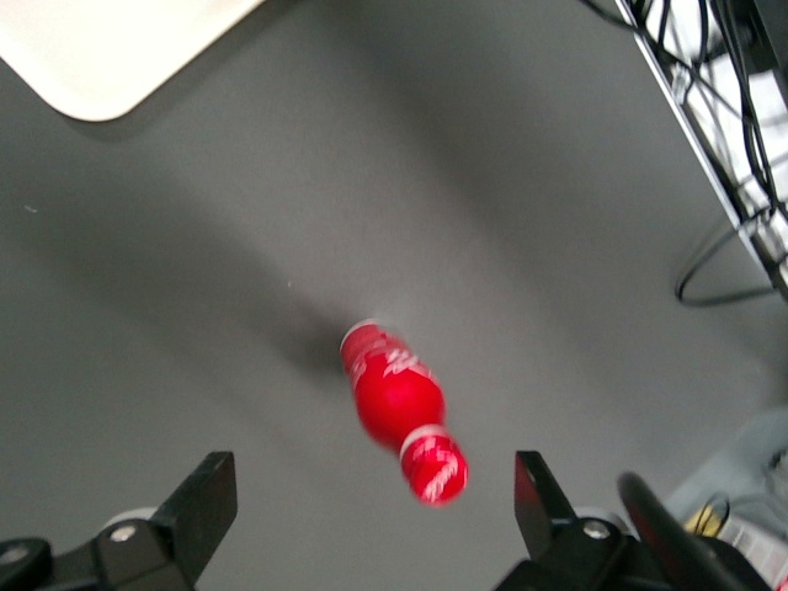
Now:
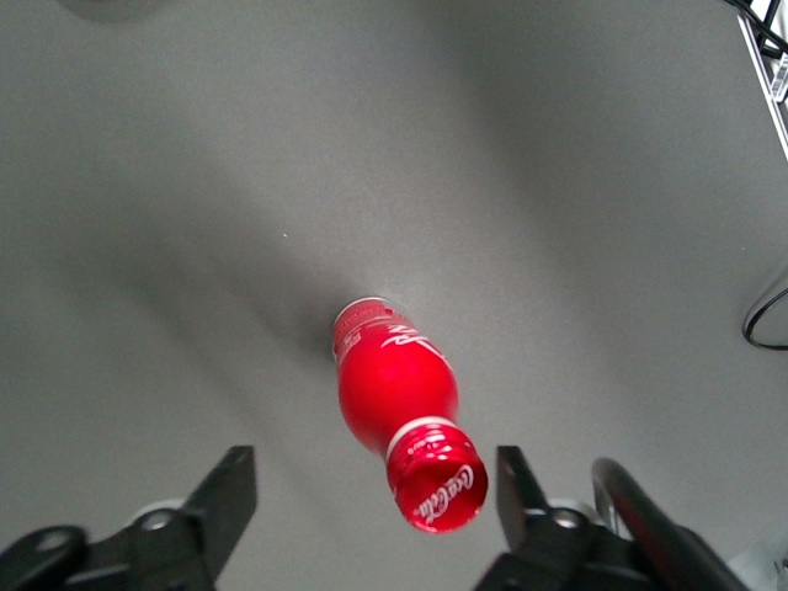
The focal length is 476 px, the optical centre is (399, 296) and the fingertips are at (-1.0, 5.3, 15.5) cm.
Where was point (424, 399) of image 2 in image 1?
[421, 413]
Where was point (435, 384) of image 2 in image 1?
[427, 401]
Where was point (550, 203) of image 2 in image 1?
[501, 220]
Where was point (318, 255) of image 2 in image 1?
[318, 295]
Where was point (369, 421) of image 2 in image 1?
[383, 432]
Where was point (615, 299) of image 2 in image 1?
[566, 288]
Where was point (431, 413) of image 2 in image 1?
[427, 422]
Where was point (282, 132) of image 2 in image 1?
[272, 201]
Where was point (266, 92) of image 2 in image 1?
[254, 172]
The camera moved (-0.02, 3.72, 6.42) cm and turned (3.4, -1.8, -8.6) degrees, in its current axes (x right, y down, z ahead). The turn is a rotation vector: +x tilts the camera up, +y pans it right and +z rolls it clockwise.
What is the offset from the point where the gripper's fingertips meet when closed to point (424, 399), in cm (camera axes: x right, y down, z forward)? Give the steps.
In image 1: (421, 413)
Lens distortion: small
Corrected for the turn = (421, 413) rotated by (-3.4, 1.8, 8.6) degrees = (416, 447)
Disparity in y = 447 - 399 = 48 px
Pixels from centre = 447 - 296 = 151 px
Depth = (focal length * move down - pixels from centre * move ahead) / disparity = (476 * 3.72 - 151 * 6.42) / 48 = (1770.72 - 969.42) / 48 = 801.3 / 48 = 16.7 cm
Right of the camera = (x - centre x) * depth / focal length = (424 - 399) * 16.7 / 476 = 0.9 cm
Down from the camera = (y - centre y) * depth / focal length = (399 - 296) * 16.7 / 476 = 3.6 cm
From the fingertips = (right, down, depth) - fingertips = (0.9, 3.6, 16.7) - (-1.0, 5.3, 15.5) = (1.9, -1.7, 1.2) cm
Between the fingers? maybe
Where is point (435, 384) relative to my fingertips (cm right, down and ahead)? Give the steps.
In image 1: (427, 401)
Lens distortion: small
Corrected for the turn = (427, 401) rotated by (-3.4, 1.8, 8.6) degrees = (424, 435)
Disparity in y = 435 - 384 = 51 px
Pixels from centre = 435 - 296 = 139 px
Depth = (focal length * move down - pixels from centre * move ahead) / disparity = (476 * 3.72 - 139 * 6.42) / 51 = (1770.72 - 892.38) / 51 = 878.34 / 51 = 17.2 cm
Right of the camera = (x - centre x) * depth / focal length = (435 - 399) * 17.2 / 476 = 1.3 cm
Down from the camera = (y - centre y) * depth / focal length = (384 - 296) * 17.2 / 476 = 3.2 cm
From the fingertips = (right, down, depth) - fingertips = (1.3, 3.2, 17.2) - (-1.0, 5.3, 15.5) = (2.3, -2.1, 1.7) cm
Between the fingers? no
